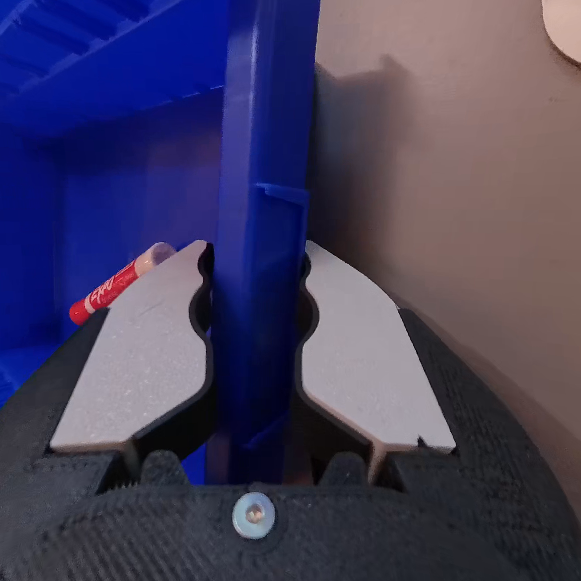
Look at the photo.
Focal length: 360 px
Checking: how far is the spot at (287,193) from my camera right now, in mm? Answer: approximately 103 millimeters
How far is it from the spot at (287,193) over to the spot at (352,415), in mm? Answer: approximately 62 millimeters
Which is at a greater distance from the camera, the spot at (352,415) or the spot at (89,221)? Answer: the spot at (89,221)
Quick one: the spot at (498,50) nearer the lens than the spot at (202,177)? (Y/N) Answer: Y
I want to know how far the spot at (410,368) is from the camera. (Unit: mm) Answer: approximately 81 millimeters
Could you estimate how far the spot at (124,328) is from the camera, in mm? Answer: approximately 84 millimeters
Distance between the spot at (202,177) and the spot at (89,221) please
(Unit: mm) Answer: approximately 135 millimeters
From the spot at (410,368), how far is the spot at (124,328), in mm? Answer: approximately 66 millimeters
